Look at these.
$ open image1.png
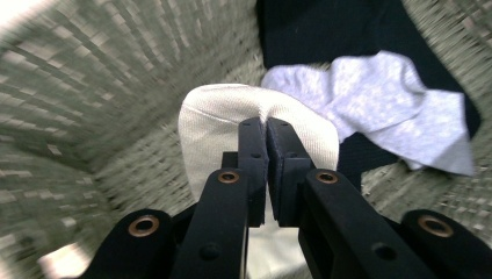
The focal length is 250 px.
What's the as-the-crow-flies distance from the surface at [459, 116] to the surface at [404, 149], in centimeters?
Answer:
6 cm
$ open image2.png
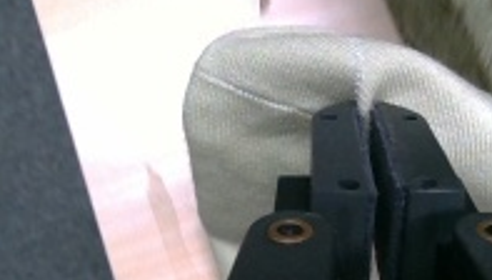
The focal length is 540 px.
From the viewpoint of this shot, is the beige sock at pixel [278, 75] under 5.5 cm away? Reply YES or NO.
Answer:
NO
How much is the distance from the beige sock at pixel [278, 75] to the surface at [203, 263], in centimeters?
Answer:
15 cm
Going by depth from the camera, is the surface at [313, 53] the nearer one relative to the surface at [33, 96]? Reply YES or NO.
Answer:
YES
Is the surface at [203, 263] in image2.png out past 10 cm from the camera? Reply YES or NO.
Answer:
YES
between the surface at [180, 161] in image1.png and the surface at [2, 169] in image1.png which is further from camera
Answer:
the surface at [180, 161] in image1.png
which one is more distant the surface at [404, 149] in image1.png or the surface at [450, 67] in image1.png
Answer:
the surface at [450, 67] in image1.png
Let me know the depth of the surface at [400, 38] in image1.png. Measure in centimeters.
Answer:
24 cm
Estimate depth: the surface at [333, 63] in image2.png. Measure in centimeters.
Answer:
12 cm
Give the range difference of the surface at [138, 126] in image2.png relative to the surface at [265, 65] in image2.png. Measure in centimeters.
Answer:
15 cm
